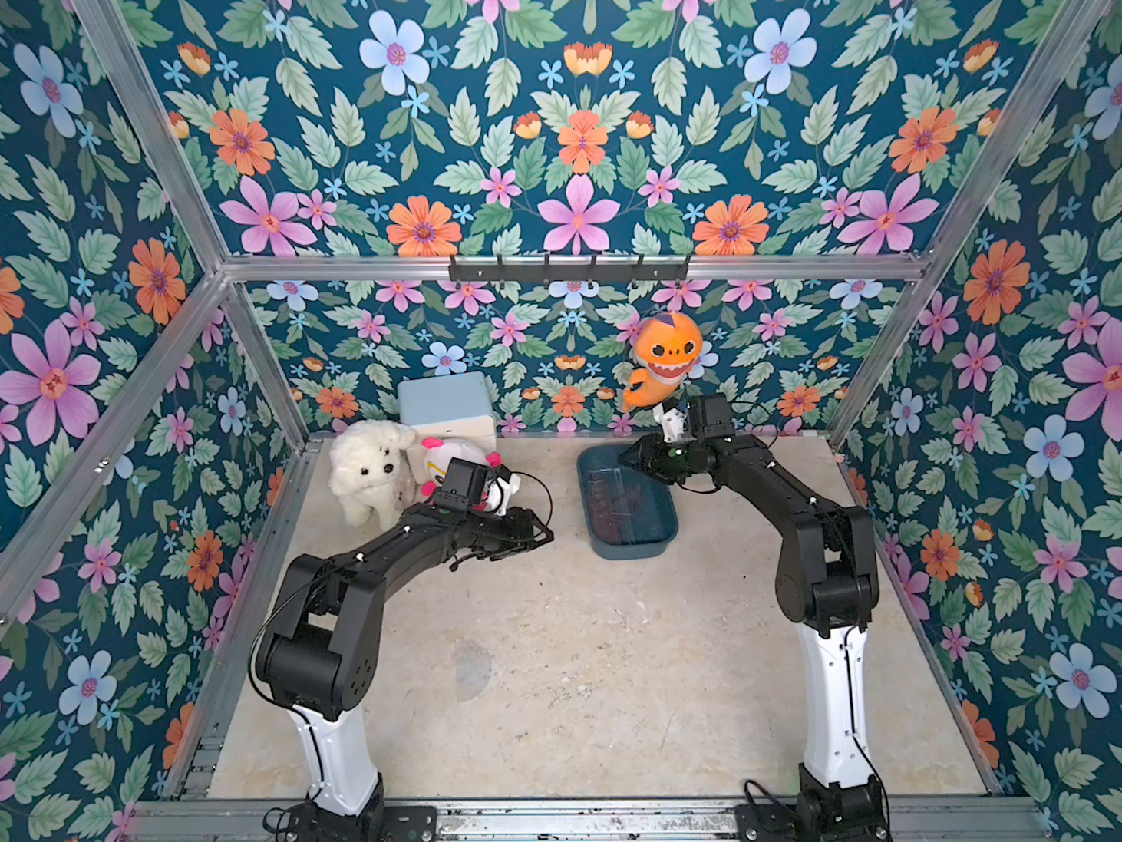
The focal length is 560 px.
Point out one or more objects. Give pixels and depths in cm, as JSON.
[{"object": "black hook rail", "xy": [593, 272], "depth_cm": 93.9}]
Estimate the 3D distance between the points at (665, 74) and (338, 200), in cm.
50.7
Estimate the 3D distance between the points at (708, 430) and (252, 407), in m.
0.855
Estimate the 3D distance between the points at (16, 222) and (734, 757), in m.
1.115
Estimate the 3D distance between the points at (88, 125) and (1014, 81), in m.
1.216
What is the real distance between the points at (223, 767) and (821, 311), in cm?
124.2
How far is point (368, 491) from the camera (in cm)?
99.7
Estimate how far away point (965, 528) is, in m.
0.908
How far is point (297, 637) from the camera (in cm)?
52.0
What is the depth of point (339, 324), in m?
1.058
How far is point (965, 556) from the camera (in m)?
0.912
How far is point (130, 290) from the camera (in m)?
0.777
